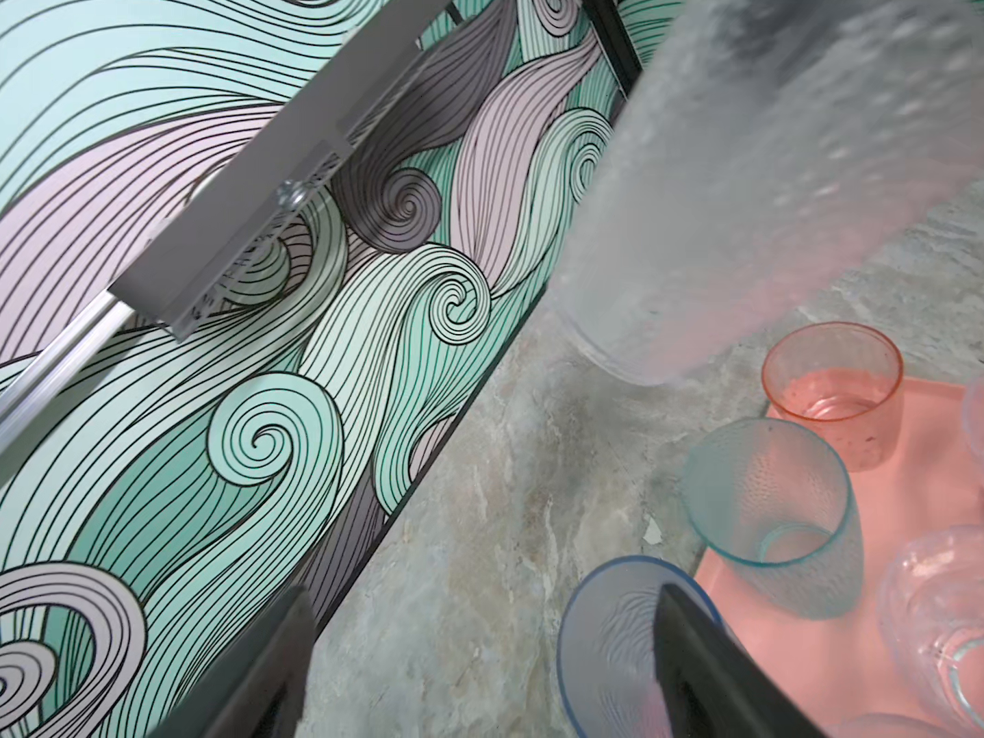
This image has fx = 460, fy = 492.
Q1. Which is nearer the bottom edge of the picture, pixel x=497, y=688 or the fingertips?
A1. Pixel x=497, y=688.

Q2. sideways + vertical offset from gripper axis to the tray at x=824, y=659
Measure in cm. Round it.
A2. 21 centimeters to the right, then 20 centimeters down.

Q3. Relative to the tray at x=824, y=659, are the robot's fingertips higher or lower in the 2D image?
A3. Higher.

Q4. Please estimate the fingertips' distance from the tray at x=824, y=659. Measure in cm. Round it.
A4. 31 centimeters.

